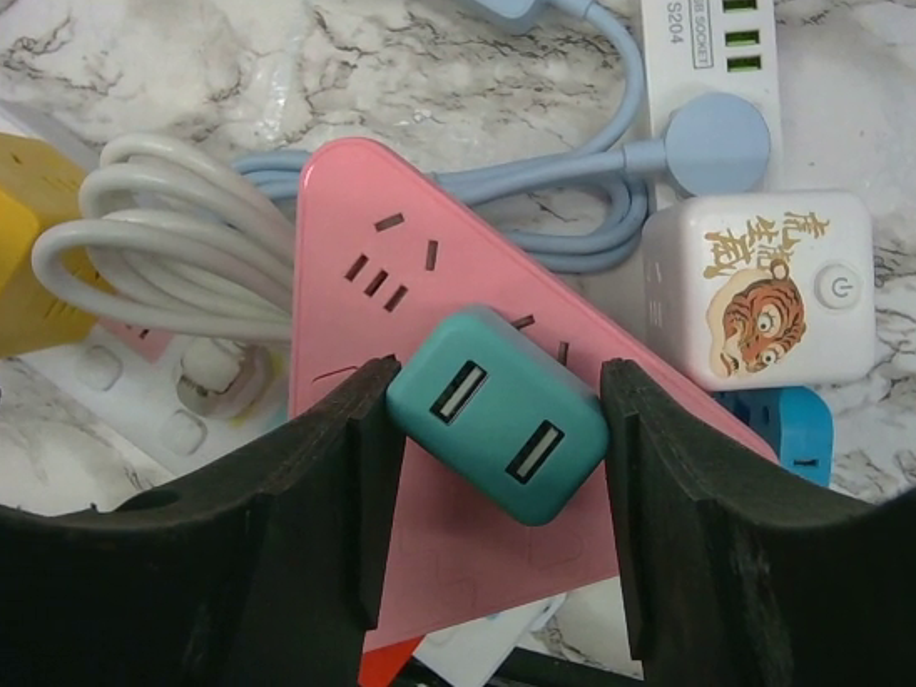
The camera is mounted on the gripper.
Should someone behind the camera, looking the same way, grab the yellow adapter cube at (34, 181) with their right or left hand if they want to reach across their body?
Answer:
right
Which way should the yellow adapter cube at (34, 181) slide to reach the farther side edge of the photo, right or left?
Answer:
right
